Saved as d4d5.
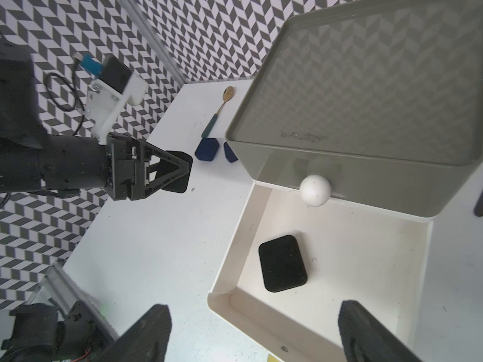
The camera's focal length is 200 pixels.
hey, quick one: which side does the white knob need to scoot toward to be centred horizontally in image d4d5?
Left.

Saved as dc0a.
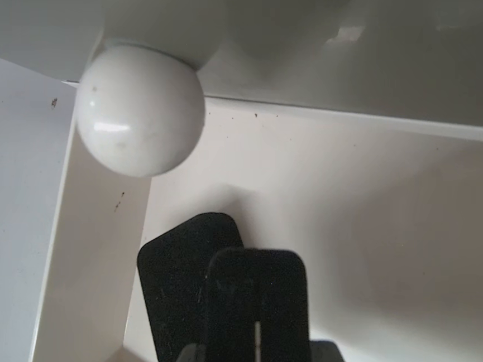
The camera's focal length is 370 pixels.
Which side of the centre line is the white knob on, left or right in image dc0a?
Left.

